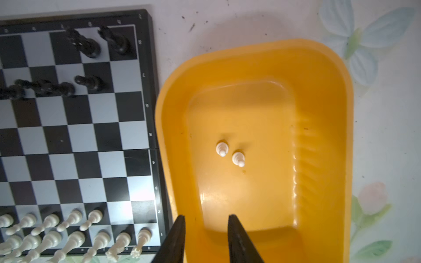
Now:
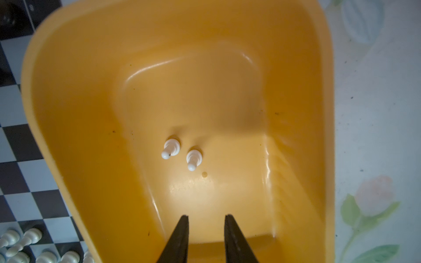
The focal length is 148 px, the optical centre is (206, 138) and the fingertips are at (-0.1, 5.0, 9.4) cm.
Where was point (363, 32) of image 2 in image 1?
[363, 77]
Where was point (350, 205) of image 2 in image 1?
[354, 205]
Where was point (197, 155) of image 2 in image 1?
[241, 156]
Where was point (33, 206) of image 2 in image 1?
[101, 190]
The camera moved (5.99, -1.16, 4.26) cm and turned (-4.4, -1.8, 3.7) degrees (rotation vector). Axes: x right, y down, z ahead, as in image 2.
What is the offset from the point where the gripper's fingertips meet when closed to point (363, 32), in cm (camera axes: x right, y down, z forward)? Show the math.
In image 1: (363, 77)
Lens distortion: small
With the camera's turn undone = (363, 77) rotated by (4.4, 1.8, -3.7) degrees = (375, 50)
Parallax in y = 50 - 32 = 18 px
Pixels from centre = 50 - 138 = -88 px
Depth = (focal length × move down - pixels from centre × move ahead) / parallax = (148 × (-1.16) - (-88) × 4.26) / 18 = (-171.68 - (-374.88)) / 18 = 203.2 / 18 = 11.3 cm
Right of the camera ≈ 11.9 cm
Down from the camera ≈ -7.6 cm
From the fingertips = (right, down, depth) - fingertips = (11.9, -7.6, 11.3) - (-0.1, 5.0, 9.4) = (12.0, -12.6, 1.9) cm
Between the fingers? no
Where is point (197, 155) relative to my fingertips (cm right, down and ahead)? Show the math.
In image 1: (241, 156)
Lens distortion: small
With the camera's turn undone = (241, 156) rotated by (4.4, 1.8, -3.7) degrees = (246, 142)
Parallax in x = 246 - 197 = 49 px
Pixels from centre = 246 - 206 = 40 px
Depth = (focal length × move right - pixels from centre × move ahead) / parallax = (148 × 5.99 - 40 × 4.26) / 49 = (886.52 - 170.4) / 49 = 716.12 / 49 = 14.6 cm
Right of the camera = (x - centre x) × depth / focal length = (197 - 206) × 14.6 / 148 = -0.9 cm
Down from the camera = (y - centre y) × depth / focal length = (155 - 138) × 14.6 / 148 = 1.7 cm
From the fingertips = (right, down, depth) - fingertips = (-0.9, 1.7, 14.6) - (-0.1, 5.0, 9.4) = (-0.8, -3.3, 5.2) cm
Between the fingers? no
